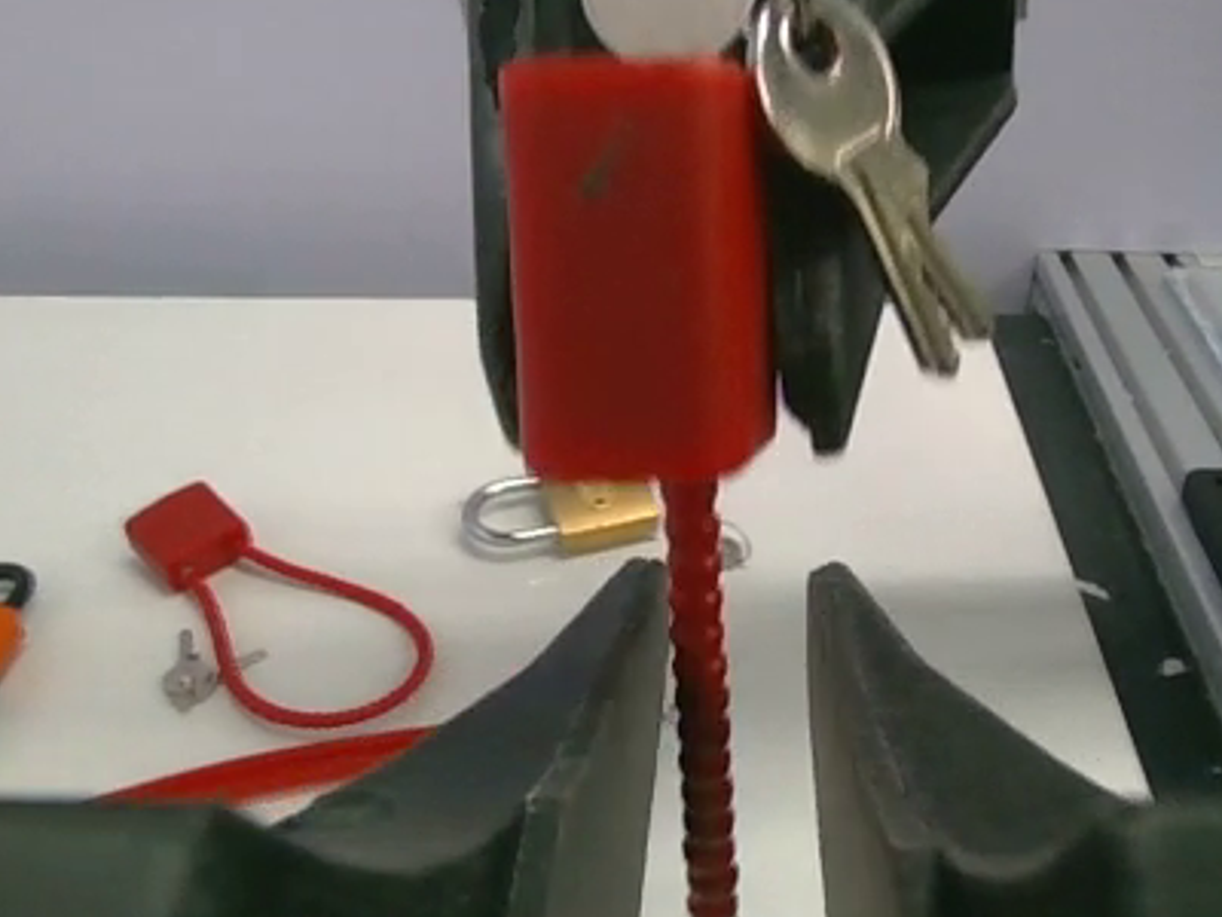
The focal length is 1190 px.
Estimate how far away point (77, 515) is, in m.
0.466
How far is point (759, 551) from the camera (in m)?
0.459
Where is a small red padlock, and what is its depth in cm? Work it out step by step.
Pixel: (627, 157)
Opposite edges: (629, 58), (648, 476)
Size in pixels = sqrt((648 - 629)**2 + (476 - 58)**2) = 418 px
Physical size ~ 3.0 cm
Distance = focal length * physical size / size in pixels = 1190 * 3.0 / 418 = 8.5 cm
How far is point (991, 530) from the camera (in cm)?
47.4
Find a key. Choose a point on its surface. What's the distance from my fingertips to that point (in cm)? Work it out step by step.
Where the fingertips would meet: at (731, 584), depth ~ 14.9 cm
Key: at (832, 105), depth ~ 9.3 cm
Ahead = object depth - fingertip depth = 9.3 - 14.9 = -5.6 cm
Right of the fingertips ~ 0.9 cm
Down from the fingertips ~ -4.4 cm
Straight-line distance = sqrt(ahead**2 + right**2 + down**2) = sqrt((-5.6)**2 + 0.9**2 + (-4.4)**2) = 7.2 cm
